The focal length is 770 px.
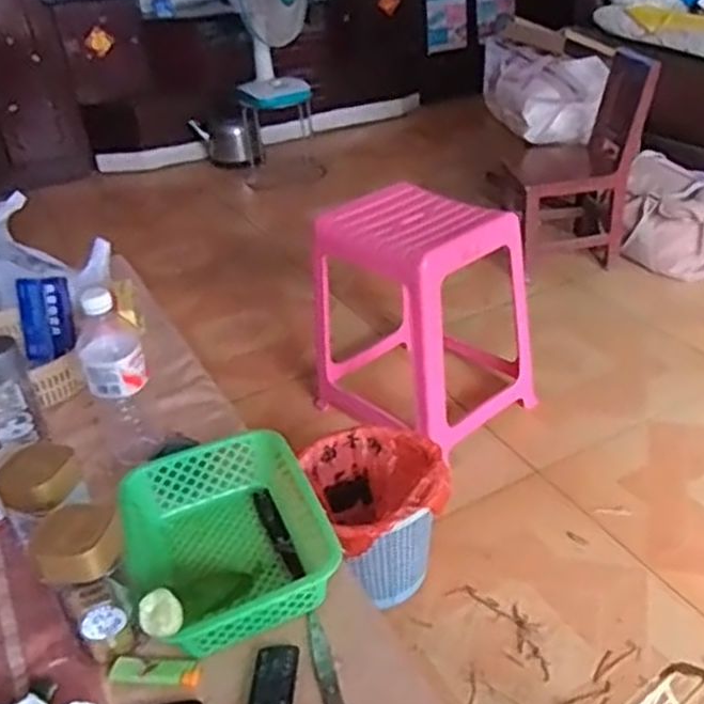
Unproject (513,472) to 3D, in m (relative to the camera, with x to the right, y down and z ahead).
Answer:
(0.314, 0.235, 1.473)

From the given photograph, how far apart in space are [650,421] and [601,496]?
0.762ft

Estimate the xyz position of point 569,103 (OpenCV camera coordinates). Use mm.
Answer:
(627, -715, 2165)

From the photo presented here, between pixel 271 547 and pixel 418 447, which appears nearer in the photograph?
pixel 271 547

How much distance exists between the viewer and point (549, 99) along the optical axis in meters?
2.188

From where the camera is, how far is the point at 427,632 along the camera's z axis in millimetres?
1203

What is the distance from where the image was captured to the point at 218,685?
2.230 feet

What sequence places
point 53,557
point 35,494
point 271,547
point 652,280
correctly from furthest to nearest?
1. point 652,280
2. point 271,547
3. point 35,494
4. point 53,557

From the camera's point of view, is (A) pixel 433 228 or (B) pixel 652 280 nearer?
(A) pixel 433 228

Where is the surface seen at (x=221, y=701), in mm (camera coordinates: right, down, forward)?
(-111, 299, 667)

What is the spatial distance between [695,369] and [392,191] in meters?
0.791

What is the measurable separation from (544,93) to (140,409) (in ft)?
5.403

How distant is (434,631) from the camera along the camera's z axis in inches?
47.27

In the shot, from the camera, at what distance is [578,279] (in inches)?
79.06

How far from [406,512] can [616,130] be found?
4.827ft

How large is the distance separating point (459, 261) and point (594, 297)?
0.712m

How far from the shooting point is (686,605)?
46.89 inches

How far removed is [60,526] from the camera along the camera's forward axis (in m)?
0.674

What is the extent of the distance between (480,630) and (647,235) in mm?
1244

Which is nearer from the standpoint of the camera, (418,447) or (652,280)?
(418,447)

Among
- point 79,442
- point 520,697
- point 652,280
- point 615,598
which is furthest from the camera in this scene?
point 652,280

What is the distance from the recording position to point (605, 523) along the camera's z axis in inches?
53.51

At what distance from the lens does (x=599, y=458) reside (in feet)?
4.865
